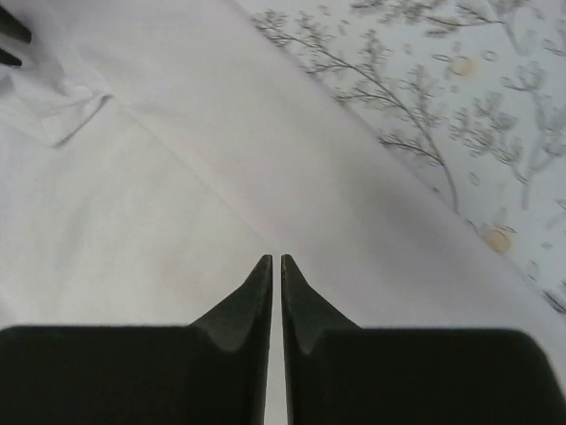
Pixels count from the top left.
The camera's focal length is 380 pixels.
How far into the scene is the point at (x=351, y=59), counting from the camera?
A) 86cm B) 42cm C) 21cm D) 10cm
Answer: C
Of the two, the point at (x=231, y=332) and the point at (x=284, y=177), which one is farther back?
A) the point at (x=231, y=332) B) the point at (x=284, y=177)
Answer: B
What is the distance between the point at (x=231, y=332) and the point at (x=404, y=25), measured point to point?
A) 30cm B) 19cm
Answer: B
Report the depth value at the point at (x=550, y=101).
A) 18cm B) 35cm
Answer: A
